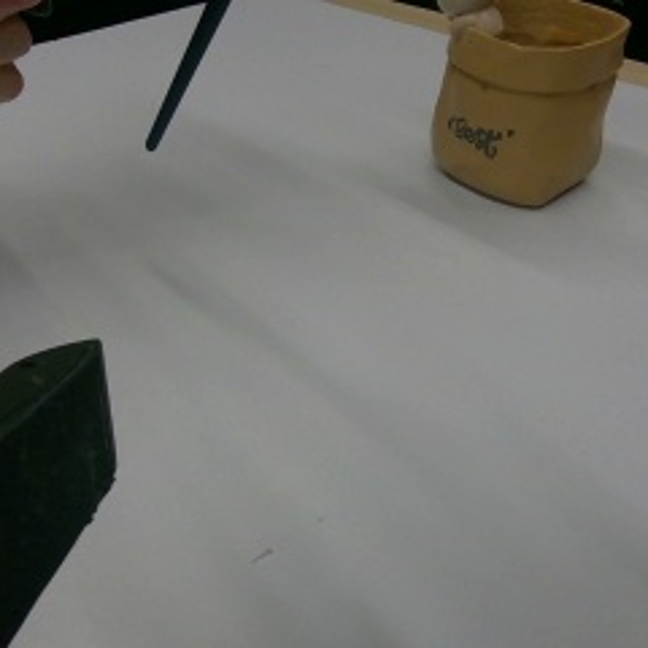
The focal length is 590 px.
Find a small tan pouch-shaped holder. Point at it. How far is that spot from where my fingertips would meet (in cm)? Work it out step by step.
Where the fingertips would meet: at (391, 357), depth ~ 11.2 cm
Small tan pouch-shaped holder: at (530, 76), depth ~ 24.5 cm
Forward = object depth - fingertip depth = 24.5 - 11.2 = 13.3 cm
Right of the fingertips ~ 6.9 cm
Down from the fingertips ~ -11.0 cm
Straight-line distance = sqrt(forward**2 + right**2 + down**2) = sqrt(13.3**2 + 6.9**2 + (-11.0)**2) = 18.6 cm
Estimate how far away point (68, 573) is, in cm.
16.4
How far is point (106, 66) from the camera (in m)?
0.468
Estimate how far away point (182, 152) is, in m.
0.353
